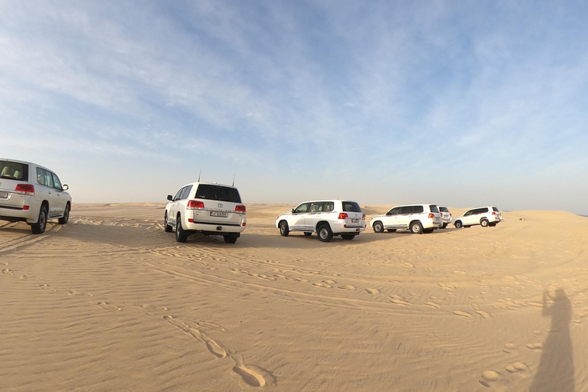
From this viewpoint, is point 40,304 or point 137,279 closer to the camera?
point 40,304

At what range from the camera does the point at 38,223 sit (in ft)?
30.3

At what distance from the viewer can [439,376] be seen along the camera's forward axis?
2.96m

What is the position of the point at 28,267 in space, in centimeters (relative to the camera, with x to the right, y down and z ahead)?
(-487, 131, 568)

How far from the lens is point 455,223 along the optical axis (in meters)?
25.1

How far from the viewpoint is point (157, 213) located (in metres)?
28.5

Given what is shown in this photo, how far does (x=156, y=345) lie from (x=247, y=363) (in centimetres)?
95

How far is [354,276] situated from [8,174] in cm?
962

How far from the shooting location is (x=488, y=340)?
154 inches

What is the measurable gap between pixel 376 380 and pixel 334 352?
0.55 metres

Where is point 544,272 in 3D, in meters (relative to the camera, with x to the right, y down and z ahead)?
(6.52, 1.98, 8.05)

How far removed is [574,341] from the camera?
397cm

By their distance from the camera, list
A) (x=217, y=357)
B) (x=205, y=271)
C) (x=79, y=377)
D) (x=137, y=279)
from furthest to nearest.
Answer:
(x=205, y=271) > (x=137, y=279) > (x=217, y=357) > (x=79, y=377)

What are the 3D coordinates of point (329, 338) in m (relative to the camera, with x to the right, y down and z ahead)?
(0.41, 1.64, 3.57)

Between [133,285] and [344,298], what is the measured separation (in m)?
3.49

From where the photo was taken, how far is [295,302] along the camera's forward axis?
15.8 ft

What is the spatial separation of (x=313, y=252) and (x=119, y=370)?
7.87m

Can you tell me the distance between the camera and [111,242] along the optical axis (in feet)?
30.1

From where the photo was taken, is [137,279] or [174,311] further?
[137,279]

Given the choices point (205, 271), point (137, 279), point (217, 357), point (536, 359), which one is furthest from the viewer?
point (205, 271)

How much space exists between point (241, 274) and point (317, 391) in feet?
13.2

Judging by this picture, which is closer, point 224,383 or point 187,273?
point 224,383

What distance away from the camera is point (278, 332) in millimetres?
3605
